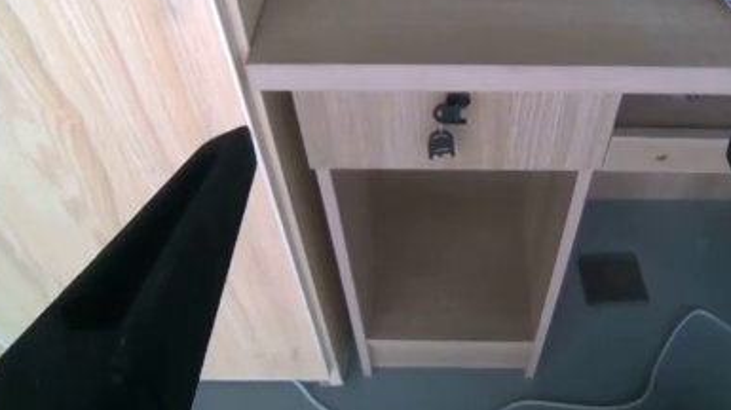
how far is it the drawer located at (450, 135) to point (506, 340)
A rough figure will do.
Answer: 54 cm
What is the direct line distance between point (418, 300) and point (488, 336)? A rough figure will do.
Answer: 13 cm
How far is point (31, 171) located from point (226, 333)? A rough figure will do.
Answer: 37 cm
What's farther from the viewpoint: the drawer located at (450, 135) or point (31, 171)?
Answer: point (31, 171)
How far is point (488, 336) from where the picture was taken? A rough figure will do.
Answer: 100 cm
